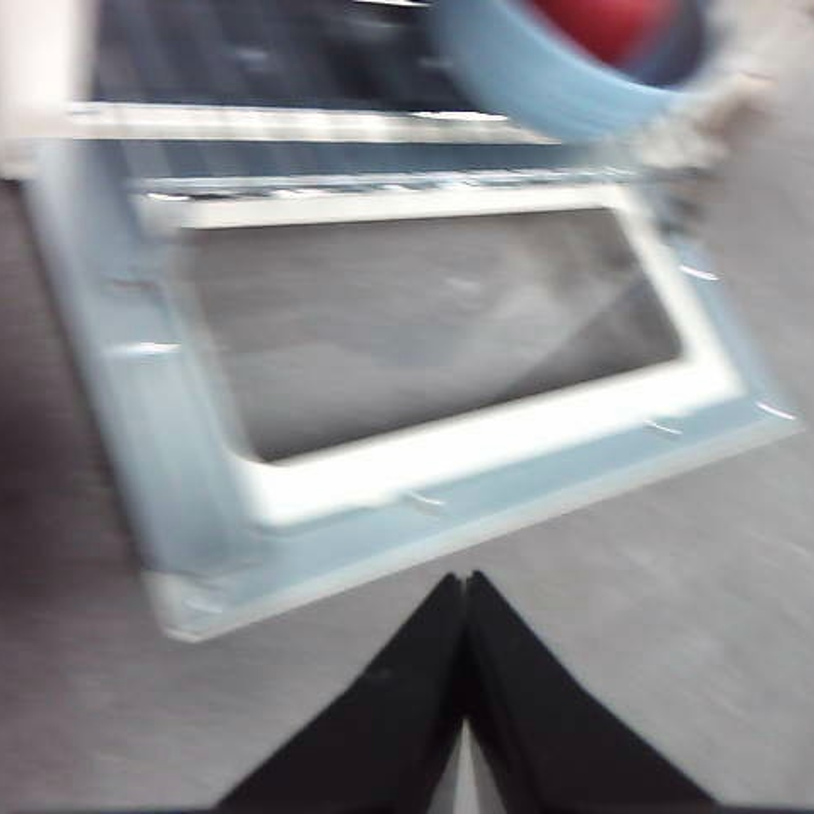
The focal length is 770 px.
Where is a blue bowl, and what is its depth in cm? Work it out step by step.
Pixel: (514, 63)
Edges: (517, 119), (563, 36)
Size in the image = sqrt((563 - 517)**2 + (119 - 36)**2) = 95 px
Actual size ~ 4.0 cm
Distance from the camera = focal length * actual size / size in the image = 770 * 4.0 / 95 = 32.4 cm
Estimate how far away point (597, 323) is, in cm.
40.1
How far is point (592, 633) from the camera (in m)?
0.321
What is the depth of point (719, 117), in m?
0.399
